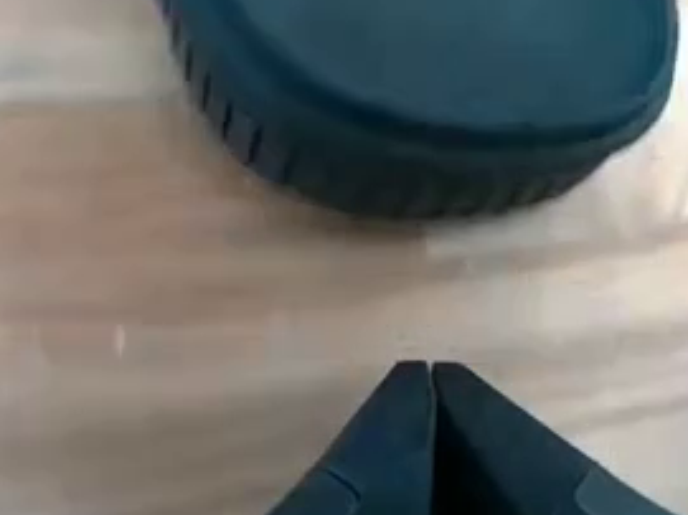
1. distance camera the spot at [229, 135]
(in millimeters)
126 mm
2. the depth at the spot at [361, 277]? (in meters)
0.132 m
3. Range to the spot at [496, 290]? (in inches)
5.4 in
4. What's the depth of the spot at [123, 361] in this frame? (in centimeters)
12.0 cm
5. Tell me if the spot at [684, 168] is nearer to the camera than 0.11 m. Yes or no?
No
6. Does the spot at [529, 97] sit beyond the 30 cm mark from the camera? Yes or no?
No
